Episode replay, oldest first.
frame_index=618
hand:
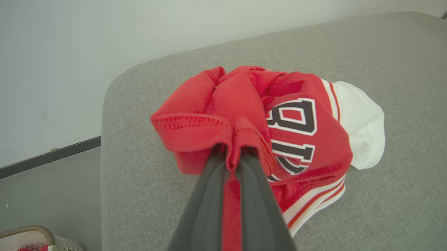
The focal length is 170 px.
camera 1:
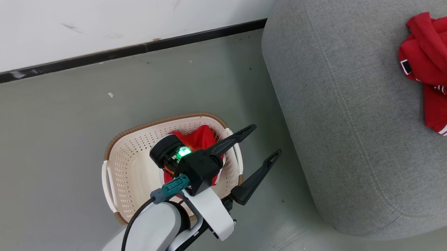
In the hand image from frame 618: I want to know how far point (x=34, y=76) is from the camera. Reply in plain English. From where the picture was taken, point (x=34, y=76) is about 15.2 in away.
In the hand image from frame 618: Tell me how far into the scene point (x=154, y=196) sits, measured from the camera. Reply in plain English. Seen from the camera, point (x=154, y=196) lies at a depth of 6.4 in.
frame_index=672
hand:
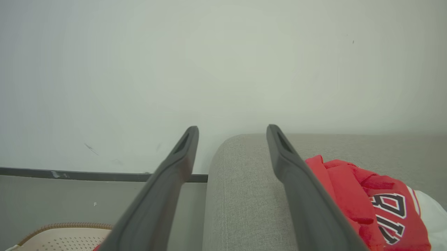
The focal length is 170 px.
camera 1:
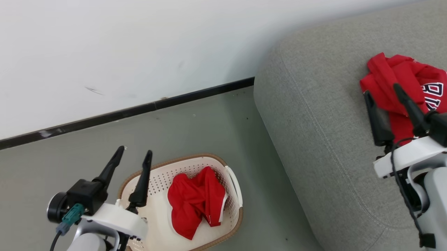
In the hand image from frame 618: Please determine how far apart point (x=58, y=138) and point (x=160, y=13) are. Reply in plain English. Straight-line distance, point (x=58, y=138) to point (x=160, y=13): 22.3 in.
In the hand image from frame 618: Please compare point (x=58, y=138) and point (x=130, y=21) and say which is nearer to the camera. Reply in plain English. In the comparison between point (x=58, y=138) and point (x=130, y=21), the closer to the camera is point (x=130, y=21).
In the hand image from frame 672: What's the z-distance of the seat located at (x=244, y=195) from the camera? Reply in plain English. Measured from the camera, the seat located at (x=244, y=195) is 11.7 in away.
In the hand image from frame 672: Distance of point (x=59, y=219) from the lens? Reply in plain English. The photo places point (x=59, y=219) at a depth of 22.4 in.
